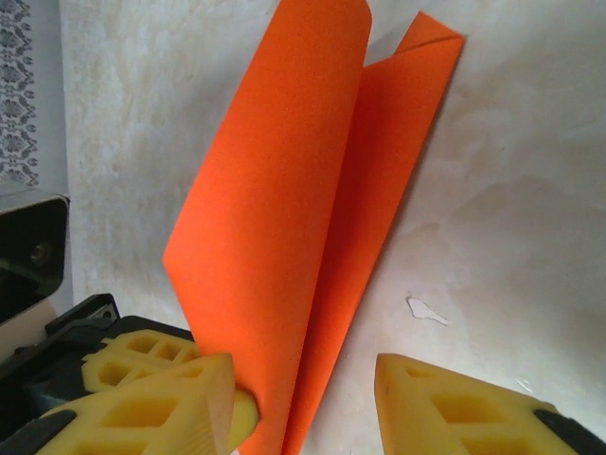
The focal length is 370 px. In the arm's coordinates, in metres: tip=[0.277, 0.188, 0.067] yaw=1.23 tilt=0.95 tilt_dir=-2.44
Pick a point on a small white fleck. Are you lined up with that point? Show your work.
Small white fleck: at (426, 309)
Going straight down, the gripper lands at: (429, 329)
Offset right in the image ≈ -0.001 m
Offset up in the image ≈ 0.007 m
Image right, in the arm's axes = (cos(yaw), sin(yaw)) = (cos(1.23), sin(1.23)) = (0.334, 0.942)
Image up, in the arm's axes = (-sin(yaw), cos(yaw)) = (-0.942, 0.334)
Move = offset right · image right + offset up · image up = -0.001 · (0.334, 0.942) + 0.007 · (-0.942, 0.334) = (-0.007, 0.001) m
Goal = tip + move = (0.277, 0.188) + (-0.007, 0.001) = (0.270, 0.189) m
Length of the move = √((-0.007)² + 0.001²) = 0.007 m
Lined up (within 0.02 m)? 0.007 < 0.02, so yes
